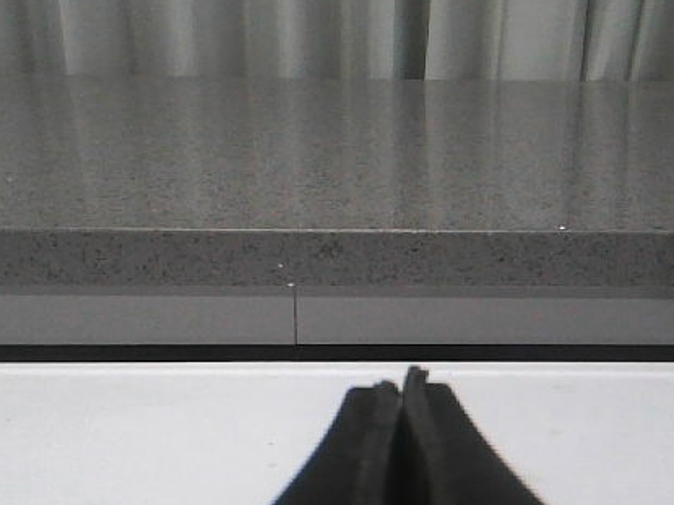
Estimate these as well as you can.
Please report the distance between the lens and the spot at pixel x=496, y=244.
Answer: 50.7 centimetres
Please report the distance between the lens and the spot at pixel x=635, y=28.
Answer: 106.0 centimetres
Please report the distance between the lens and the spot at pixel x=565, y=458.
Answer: 43.8 centimetres
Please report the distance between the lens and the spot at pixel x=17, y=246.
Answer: 53.1 centimetres
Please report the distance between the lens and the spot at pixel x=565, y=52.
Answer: 106.1 centimetres
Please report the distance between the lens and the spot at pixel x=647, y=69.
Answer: 108.0 centimetres
